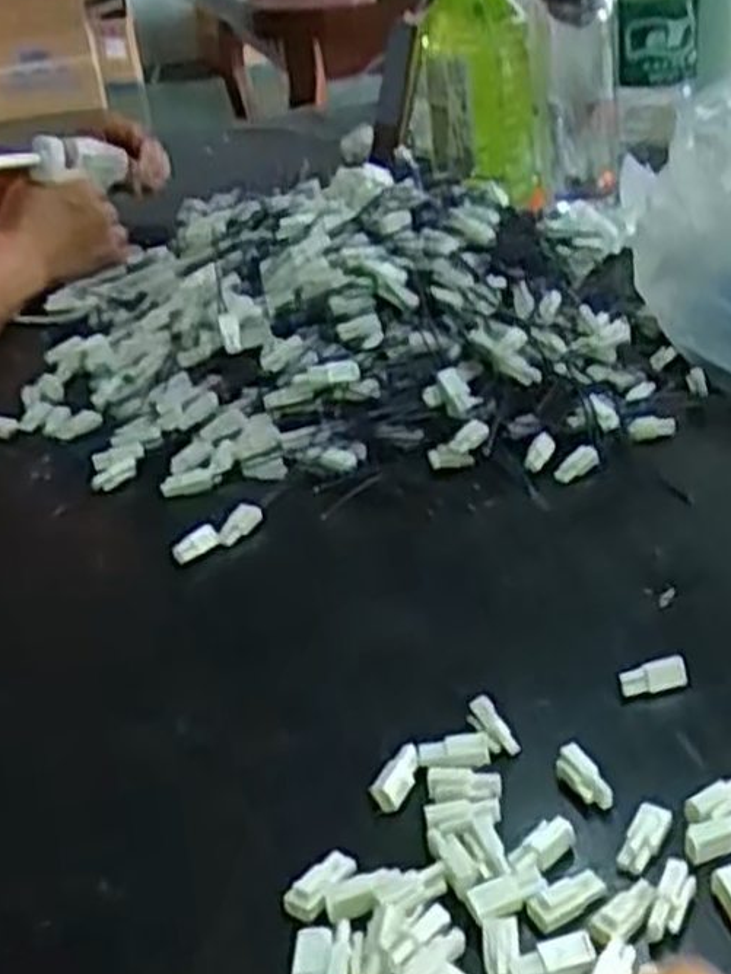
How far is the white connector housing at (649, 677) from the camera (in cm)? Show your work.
Endpoints: (619, 686), (687, 671)
Real size ≈ 2.7 cm
Size in pixels = √((687 - 619)² + (686 - 671)²) = 70 px
Focal length ≈ 1130 px
Distance = focal length × real size / size in pixels = 1130 × 2.7 / 70 = 43.6 cm
